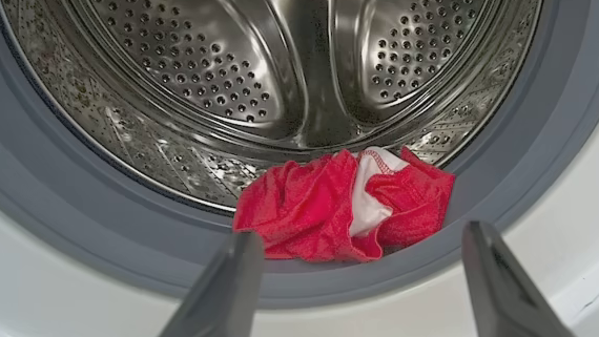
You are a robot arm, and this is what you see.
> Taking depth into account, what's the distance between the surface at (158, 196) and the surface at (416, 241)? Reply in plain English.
Best guess: 15.2 cm.
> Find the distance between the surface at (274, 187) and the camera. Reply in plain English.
That's 31.5 cm.
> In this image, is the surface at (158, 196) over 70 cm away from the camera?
no
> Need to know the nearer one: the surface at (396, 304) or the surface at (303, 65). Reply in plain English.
Pretty sure it's the surface at (396, 304).
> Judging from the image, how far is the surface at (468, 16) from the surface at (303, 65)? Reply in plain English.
Roughly 17.9 cm in a straight line.
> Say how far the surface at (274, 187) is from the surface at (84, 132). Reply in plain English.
approx 11.0 cm
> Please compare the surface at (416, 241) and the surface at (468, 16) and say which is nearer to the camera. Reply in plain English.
The surface at (416, 241) sits closer.
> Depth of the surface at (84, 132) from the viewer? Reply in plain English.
Around 30.8 cm.
